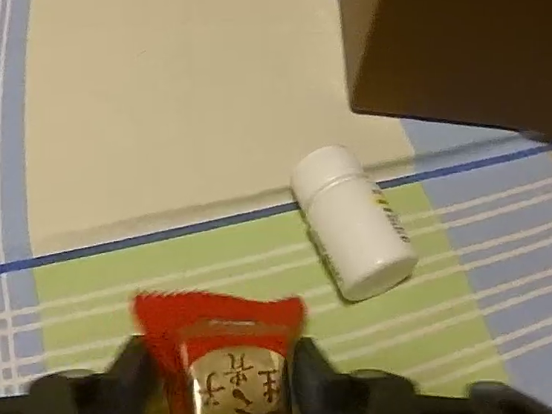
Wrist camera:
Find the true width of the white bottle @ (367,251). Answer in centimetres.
roughly 3 centimetres
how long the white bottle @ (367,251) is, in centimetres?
roughly 5 centimetres
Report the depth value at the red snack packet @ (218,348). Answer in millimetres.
roughly 137 millimetres
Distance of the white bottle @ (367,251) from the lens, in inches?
roughly 6 inches
